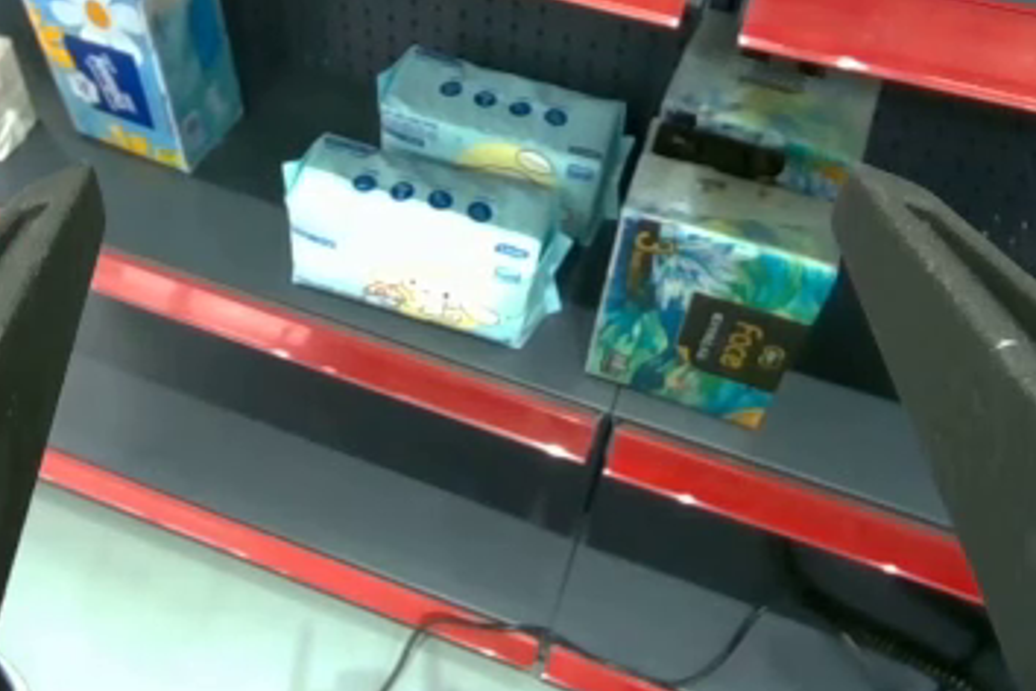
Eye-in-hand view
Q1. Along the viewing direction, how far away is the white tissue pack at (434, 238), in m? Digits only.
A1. 0.693

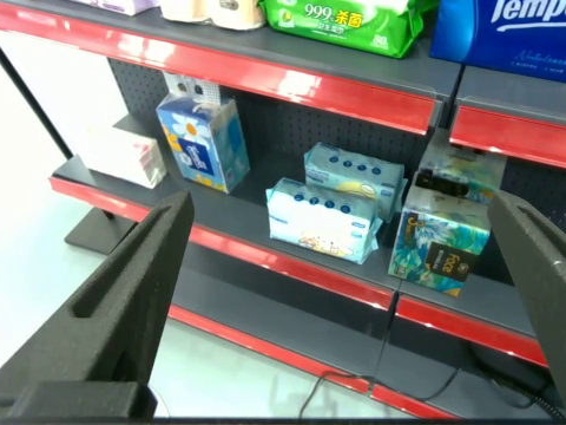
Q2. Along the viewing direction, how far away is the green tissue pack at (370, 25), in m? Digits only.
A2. 0.448

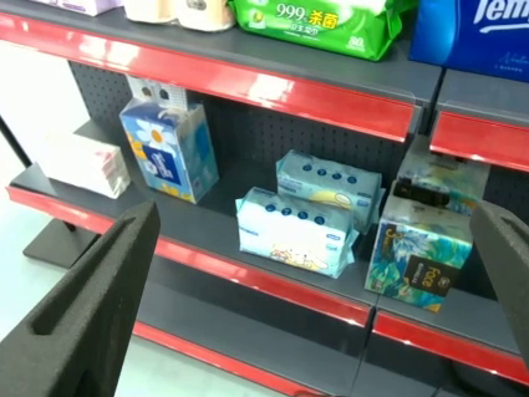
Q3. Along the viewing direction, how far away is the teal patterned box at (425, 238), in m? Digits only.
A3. 0.576

